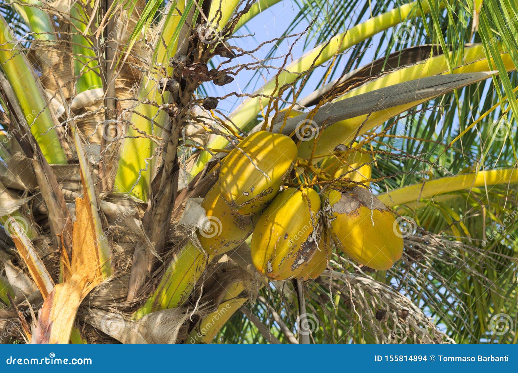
<question>Tell me the distance between the camera and pixel (129, 161). [m] Round it. Answer in JSON.</question>
<answer>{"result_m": 2.0}</answer>
<question>Which one is farther, camera-wise: pixel (217, 314) or the coconut bunch at (297, 209)? Answer in JSON.</question>
<answer>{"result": "pixel (217, 314)"}</answer>
<question>In this picture, how far from the camera is the yellow coconut at (286, 233) in m? Round it. Answer in JSON.</question>
<answer>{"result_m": 1.7}</answer>
<question>Find the depth of pixel (327, 229). [m] Round it. Answer in JSON.</question>
<answer>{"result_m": 1.8}</answer>
<question>How far is pixel (305, 196) from me, looking through this camera in m? Round it. Answer in JSON.</question>
<answer>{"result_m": 1.7}</answer>
